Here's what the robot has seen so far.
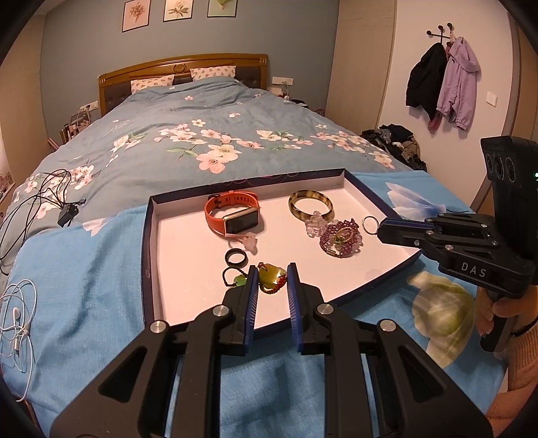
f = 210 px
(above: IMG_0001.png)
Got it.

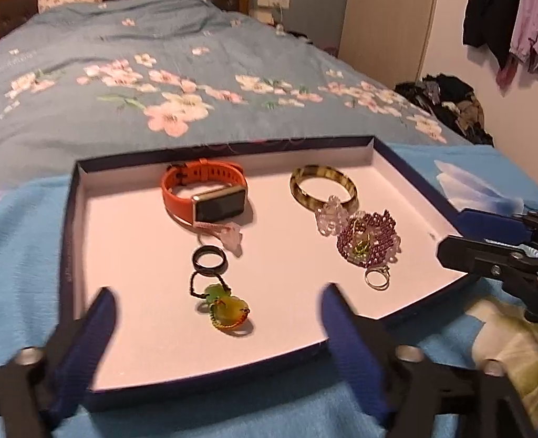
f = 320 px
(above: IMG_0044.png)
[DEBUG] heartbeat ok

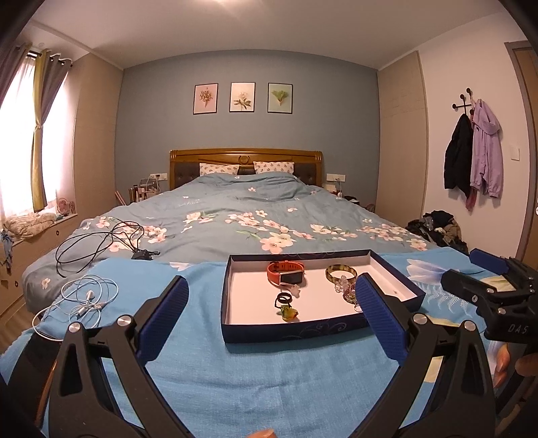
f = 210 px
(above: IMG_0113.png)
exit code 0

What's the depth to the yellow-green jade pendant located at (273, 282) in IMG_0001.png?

120 mm

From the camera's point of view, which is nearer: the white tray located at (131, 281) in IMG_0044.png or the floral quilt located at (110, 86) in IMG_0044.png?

The white tray

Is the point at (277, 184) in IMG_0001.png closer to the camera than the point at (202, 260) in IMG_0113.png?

Yes

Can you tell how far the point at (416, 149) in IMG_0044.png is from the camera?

395 mm

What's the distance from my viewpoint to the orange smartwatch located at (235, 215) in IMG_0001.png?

219 mm

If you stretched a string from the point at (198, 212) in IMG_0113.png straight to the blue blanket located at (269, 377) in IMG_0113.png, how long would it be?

887 mm

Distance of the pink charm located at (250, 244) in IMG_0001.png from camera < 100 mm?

No

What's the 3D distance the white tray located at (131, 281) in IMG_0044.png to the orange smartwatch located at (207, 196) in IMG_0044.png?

77 mm

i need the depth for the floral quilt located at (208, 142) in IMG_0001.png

562 mm

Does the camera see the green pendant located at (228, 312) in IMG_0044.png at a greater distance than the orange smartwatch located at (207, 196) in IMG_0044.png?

No

